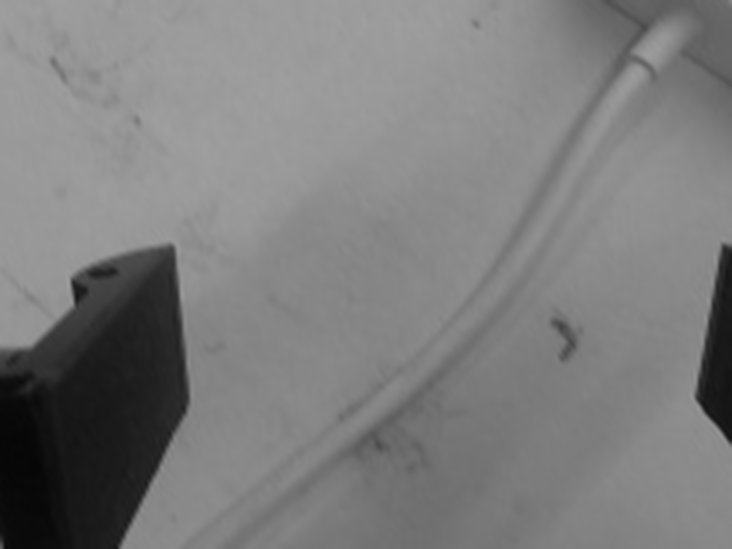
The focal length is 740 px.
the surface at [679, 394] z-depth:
182 mm.
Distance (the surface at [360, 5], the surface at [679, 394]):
141 mm.
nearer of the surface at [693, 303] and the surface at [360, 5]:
The surface at [693, 303].
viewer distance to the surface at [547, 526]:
180 mm.
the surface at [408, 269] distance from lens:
199 mm.
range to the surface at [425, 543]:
184 mm.
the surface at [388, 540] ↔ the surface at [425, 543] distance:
9 mm.
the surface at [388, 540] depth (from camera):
185 mm.
